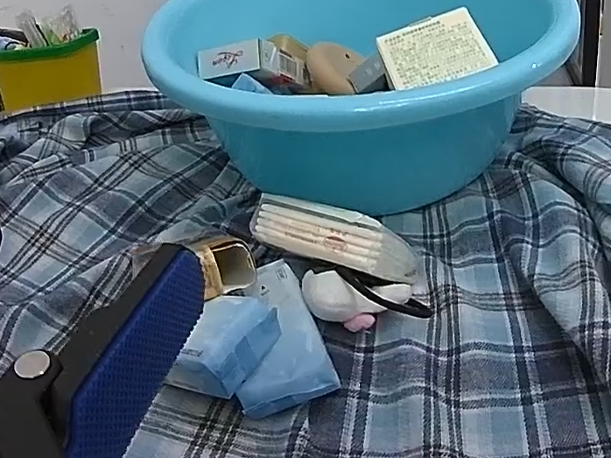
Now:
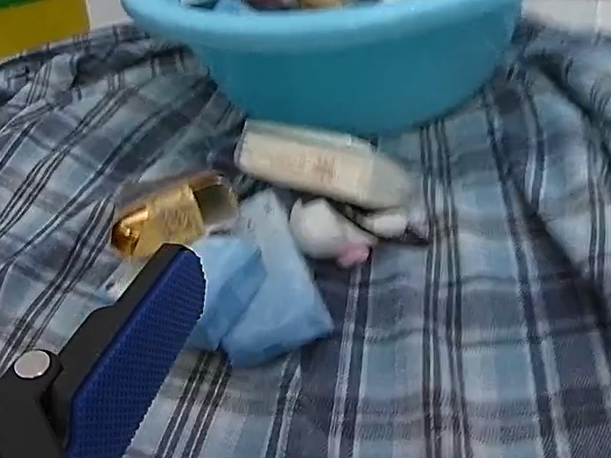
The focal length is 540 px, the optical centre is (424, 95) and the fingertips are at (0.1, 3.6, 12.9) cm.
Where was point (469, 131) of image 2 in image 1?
[469, 214]
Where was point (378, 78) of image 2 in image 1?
[386, 160]
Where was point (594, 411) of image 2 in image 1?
out of view
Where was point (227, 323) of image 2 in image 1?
[242, 375]
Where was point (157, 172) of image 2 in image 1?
[171, 236]
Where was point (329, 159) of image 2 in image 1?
[340, 233]
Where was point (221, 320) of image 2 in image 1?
[237, 372]
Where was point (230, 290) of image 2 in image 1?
[247, 344]
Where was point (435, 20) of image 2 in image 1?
[442, 108]
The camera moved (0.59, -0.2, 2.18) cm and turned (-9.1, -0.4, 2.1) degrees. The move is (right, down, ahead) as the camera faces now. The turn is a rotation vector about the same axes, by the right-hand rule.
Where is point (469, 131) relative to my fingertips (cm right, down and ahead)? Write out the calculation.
Same point in image 1: (469, 214)
Lens distortion: small
With the camera's turn undone = (469, 214) rotated by (9.1, 0.4, -2.1) degrees = (474, 125)
Shift in y = 125 - 131 = -6 px, too small to triangulate
Depth by eye ≈ 31.6 cm
Right of the camera = (x - centre x) × depth / focal length = (469 - 424) × 31.6 / 540 = 2.6 cm
Down from the camera = (y - centre y) × depth / focal length = (131 - 95) × 31.6 / 540 = 2.1 cm
From the fingertips = (right, down, depth) - fingertips = (2.6, 2.1, 31.6) - (0.1, 3.6, 12.9) = (2.5, -1.5, 18.7) cm
Between the fingers? no
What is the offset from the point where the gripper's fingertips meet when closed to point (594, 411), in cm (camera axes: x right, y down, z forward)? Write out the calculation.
Same point in image 1: out of view, so can't triangulate
Depth by eye ≈ 16.1 cm
Right of the camera ≈ 6.0 cm
Down from the camera ≈ 11.2 cm
From the fingertips = (right, down, depth) - fingertips = (6.0, 11.2, 16.1) - (0.1, 3.6, 12.9) = (5.9, 7.6, 3.2) cm
Between the fingers? no
